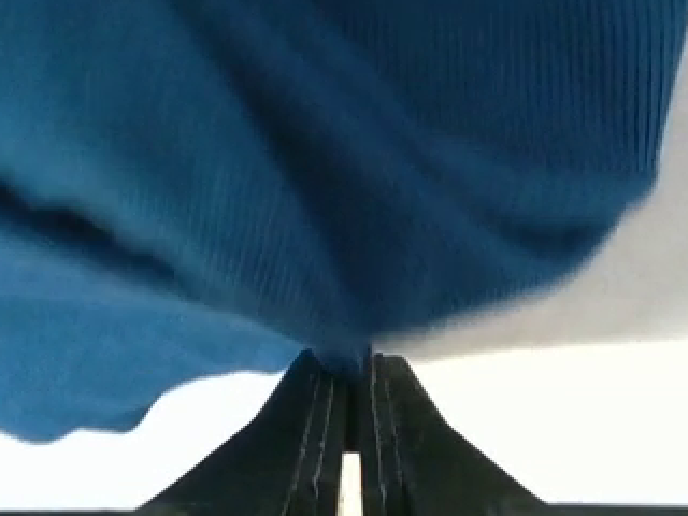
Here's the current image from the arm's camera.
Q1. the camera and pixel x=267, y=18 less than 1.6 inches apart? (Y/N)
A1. N

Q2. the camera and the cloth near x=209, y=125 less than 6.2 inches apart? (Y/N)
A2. Y

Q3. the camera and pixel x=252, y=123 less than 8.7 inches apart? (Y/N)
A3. Y

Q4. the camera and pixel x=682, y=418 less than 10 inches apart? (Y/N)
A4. Y

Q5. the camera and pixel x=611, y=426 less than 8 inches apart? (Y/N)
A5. Y

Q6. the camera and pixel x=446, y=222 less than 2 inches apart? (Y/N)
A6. N

